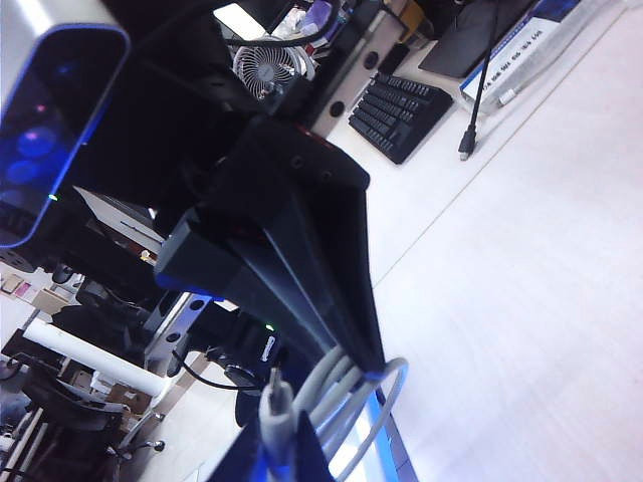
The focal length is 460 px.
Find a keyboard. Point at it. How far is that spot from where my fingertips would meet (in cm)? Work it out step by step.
Where the fingertips would meet: at (284, 417), depth ~ 9.6 cm
Keyboard: at (398, 110), depth ~ 83.4 cm
Ahead = object depth - fingertip depth = 83.4 - 9.6 = 73.8 cm
Right of the fingertips ~ 13.8 cm
Down from the fingertips ~ -27.2 cm
Distance = sqrt(ahead**2 + right**2 + down**2) = sqrt(73.8**2 + 13.8**2 + (-27.2)**2) = 79.9 cm
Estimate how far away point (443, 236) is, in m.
0.56
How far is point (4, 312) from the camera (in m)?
4.39
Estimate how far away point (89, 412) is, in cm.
335.5
